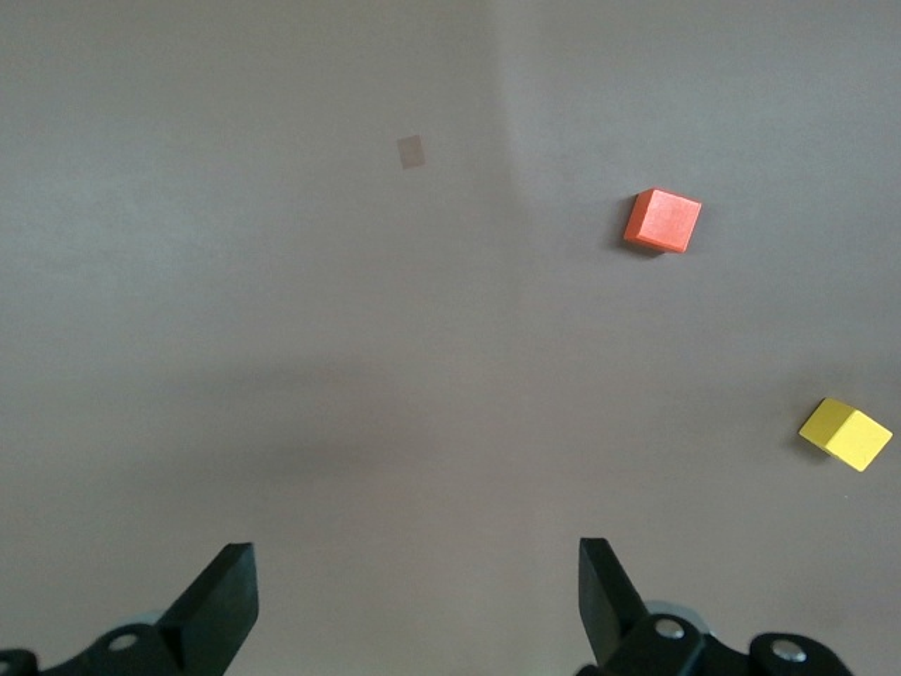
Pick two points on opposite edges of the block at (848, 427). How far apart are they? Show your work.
True size ≈ 5.1 cm
Endpoints: (832, 454), (859, 411)
Size in pixels = √((859 - 832)² + (454 - 411)²) = 51 px
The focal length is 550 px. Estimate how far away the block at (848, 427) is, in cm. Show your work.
Depth = focal length × true size / size in pixels = 550 × 5.1 / 51 = 55.0 cm
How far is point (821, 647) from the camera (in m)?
0.096
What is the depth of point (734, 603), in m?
0.631
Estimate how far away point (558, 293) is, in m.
0.572
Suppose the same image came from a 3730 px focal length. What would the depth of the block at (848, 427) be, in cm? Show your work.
Depth = focal length × true size / size in pixels = 3730 × 5.1 / 51 = 373.0 cm
